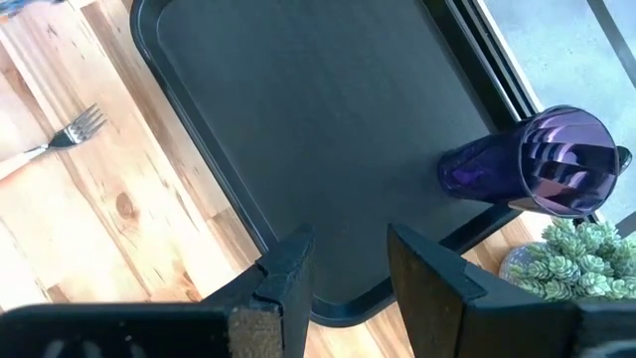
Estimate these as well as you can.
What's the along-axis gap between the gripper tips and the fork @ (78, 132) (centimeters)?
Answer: approximately 25.6 cm
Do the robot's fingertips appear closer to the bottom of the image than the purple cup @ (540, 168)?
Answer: yes
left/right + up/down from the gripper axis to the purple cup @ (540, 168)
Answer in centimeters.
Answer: right by 20.7 cm, down by 4.8 cm
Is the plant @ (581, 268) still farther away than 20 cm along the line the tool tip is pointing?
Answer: no
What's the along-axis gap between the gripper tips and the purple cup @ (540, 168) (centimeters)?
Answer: approximately 21.2 cm
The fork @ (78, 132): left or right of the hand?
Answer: left
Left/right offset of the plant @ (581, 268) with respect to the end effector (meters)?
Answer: right by 0.239 m
